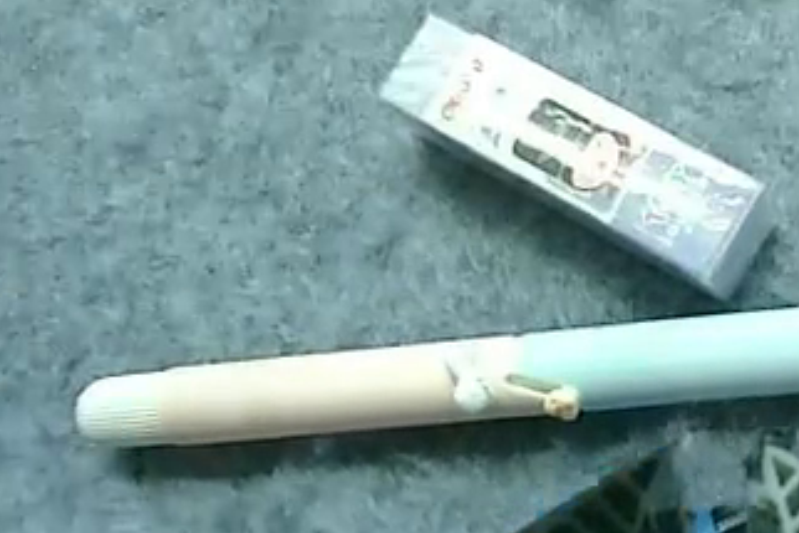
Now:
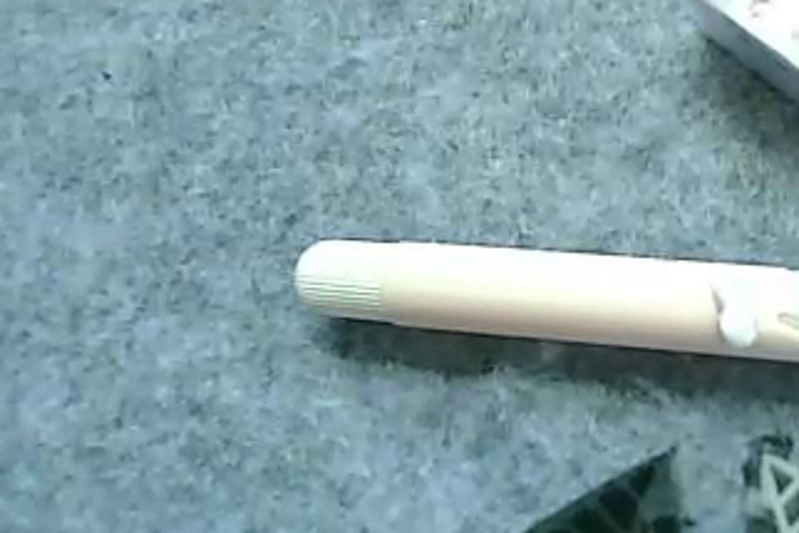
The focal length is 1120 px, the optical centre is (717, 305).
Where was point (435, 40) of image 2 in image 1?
[182, 177]
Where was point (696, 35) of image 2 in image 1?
[413, 138]
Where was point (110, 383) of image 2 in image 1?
out of view
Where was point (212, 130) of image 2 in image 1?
out of view
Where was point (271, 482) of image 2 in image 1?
out of view
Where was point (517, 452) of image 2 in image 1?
out of view
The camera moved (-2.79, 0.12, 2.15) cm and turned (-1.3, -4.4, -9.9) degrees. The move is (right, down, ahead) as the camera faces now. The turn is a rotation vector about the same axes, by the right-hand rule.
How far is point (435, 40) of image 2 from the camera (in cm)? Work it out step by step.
Match in image 1: (182, 177)
Lens distortion: small
Corrected for the turn = (182, 177) rotated by (1.3, 4.4, 9.9) degrees = (313, 75)
Parallax in x = 313 - 435 = -122 px
Pixels from centre = 313 - 717 = -404 px
Depth = (focal length * move right - pixels from centre * move ahead) / parallax = (1120 * (-2.79) - (-404) * 2.15) / (-122) = (-3124.8 - (-868.6)) / (-122) = -2256.2 / (-122) = 18.5 cm
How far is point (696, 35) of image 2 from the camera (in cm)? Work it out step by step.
Match in image 1: (413, 138)
Lens distortion: small
Corrected for the turn = (413, 138) rotated by (1.3, 4.4, 9.9) degrees = (537, 73)
Parallax in x = 537 - 696 = -159 px
Pixels from centre = 537 - 717 = -180 px
Depth = (focal length * move right - pixels from centre * move ahead) / parallax = (1120 * (-2.79) - (-180) * 2.15) / (-159) = (-3124.8 - (-387)) / (-159) = -2737.8 / (-159) = 17.2 cm
